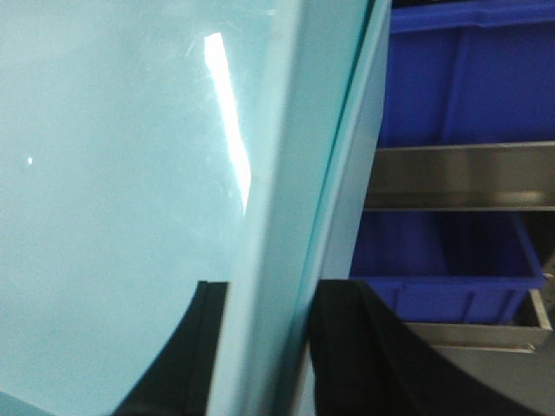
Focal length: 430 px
In terms of distance to the camera, which is greater: the spot at column 402, row 227 or the spot at column 75, row 333?
A) the spot at column 402, row 227
B) the spot at column 75, row 333
Answer:
A
What depth does the camera see the blue bin at column 114, row 173 at?
A) 7 centimeters
B) 12 centimeters
C) 21 centimeters
D) 4 centimeters
Answer:
C
distance from the spot at column 114, row 230 to the blue bin at column 114, row 173? Roughly is fine.
Answer:
3 centimeters
